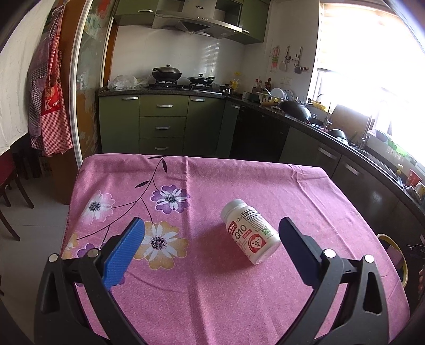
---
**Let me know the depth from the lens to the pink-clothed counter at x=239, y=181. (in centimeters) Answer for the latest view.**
32.5 cm

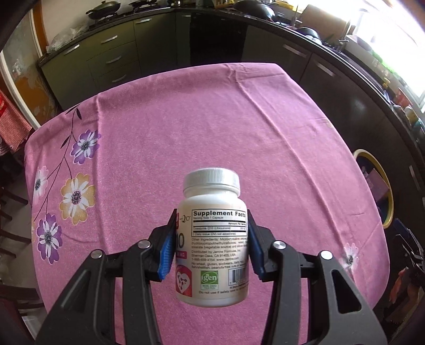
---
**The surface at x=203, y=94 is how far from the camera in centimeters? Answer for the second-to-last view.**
147.1 cm

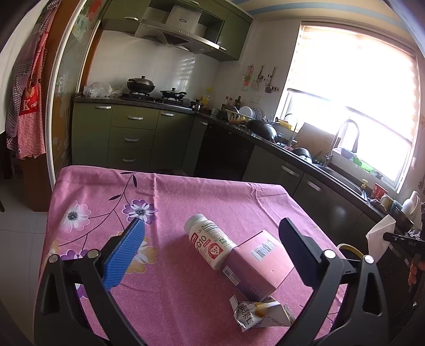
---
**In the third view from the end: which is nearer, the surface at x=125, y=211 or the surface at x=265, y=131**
the surface at x=125, y=211

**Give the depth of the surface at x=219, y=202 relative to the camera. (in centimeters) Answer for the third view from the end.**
26.6 cm

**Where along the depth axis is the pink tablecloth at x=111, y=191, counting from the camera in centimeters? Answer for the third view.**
27.6 cm

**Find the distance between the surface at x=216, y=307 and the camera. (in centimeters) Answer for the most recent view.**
15.1 cm

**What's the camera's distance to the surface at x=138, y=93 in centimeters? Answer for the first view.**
122.4 cm

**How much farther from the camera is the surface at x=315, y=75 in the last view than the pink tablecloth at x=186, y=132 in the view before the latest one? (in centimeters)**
92.0 cm

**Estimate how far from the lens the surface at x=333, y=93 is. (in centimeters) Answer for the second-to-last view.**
48.6 cm

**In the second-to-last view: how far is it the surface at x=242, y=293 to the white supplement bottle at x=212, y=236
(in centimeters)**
3.8 cm

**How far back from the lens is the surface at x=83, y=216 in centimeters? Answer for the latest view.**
20.1 cm

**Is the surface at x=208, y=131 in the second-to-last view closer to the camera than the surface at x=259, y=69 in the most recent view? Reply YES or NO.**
YES

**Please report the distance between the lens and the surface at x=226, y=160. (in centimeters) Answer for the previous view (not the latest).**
20.0 cm

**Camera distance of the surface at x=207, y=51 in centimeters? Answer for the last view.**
157.7 cm

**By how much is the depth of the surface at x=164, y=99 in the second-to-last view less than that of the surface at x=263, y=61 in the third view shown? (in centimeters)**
126.6 cm

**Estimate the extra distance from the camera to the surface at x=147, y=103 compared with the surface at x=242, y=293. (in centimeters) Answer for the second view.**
17.1 cm

